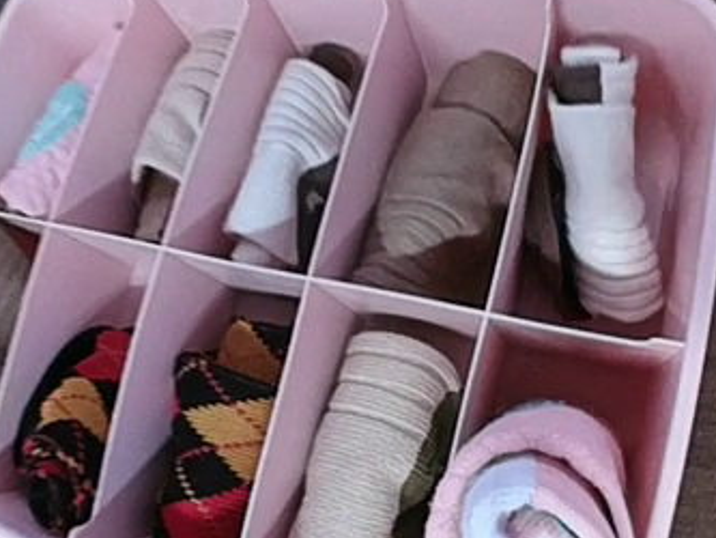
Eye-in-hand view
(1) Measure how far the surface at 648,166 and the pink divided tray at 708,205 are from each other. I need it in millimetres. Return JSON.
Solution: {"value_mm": 77}
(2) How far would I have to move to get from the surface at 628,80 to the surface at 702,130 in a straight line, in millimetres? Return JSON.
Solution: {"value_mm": 32}
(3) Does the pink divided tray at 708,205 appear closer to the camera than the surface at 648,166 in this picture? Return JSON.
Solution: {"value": true}
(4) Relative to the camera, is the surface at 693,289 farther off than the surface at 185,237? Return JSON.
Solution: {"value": false}
